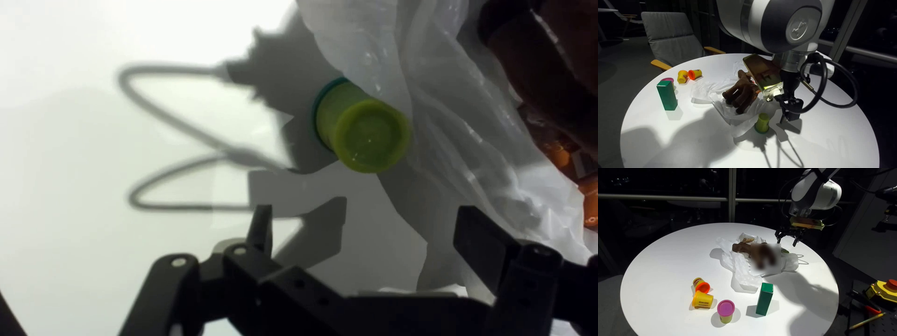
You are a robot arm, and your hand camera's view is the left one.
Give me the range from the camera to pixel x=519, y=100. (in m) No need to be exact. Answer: 0.21 meters
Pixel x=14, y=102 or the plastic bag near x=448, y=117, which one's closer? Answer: The plastic bag near x=448, y=117
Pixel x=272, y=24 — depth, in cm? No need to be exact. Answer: 20 centimeters
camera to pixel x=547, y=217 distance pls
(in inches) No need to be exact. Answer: 7 inches
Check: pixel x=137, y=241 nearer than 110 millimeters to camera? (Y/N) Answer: N
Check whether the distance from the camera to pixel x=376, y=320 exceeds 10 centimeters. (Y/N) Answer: N
